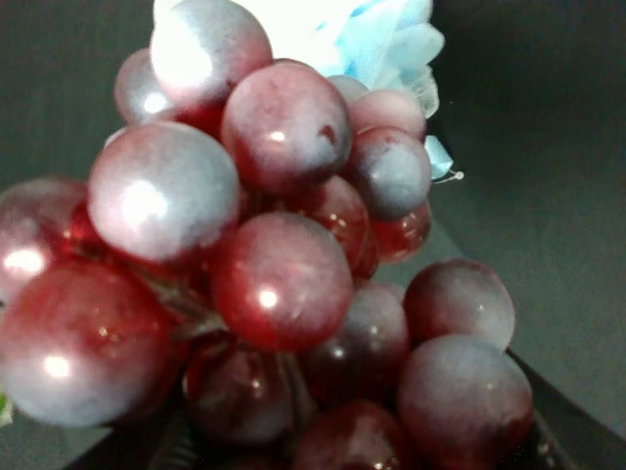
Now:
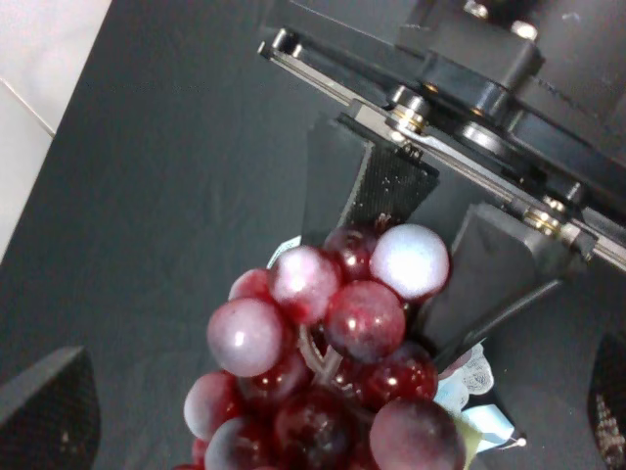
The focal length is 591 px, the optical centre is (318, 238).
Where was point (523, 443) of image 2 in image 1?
[461, 176]
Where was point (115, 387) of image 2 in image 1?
[19, 126]
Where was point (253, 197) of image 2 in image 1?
out of view
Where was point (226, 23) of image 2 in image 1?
out of view
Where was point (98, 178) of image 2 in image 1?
out of view
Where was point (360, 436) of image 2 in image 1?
on the gripper
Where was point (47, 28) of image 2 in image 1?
out of view
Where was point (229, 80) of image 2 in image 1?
out of view
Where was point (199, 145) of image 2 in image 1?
out of view
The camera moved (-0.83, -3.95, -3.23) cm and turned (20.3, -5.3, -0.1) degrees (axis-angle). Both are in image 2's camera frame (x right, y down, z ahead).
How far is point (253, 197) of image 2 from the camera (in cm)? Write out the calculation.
Match in image 1: out of view, so can't triangulate
Depth ≈ 47.5 cm
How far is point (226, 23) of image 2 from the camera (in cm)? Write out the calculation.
Match in image 1: out of view, so can't triangulate
Depth ≈ 54.9 cm
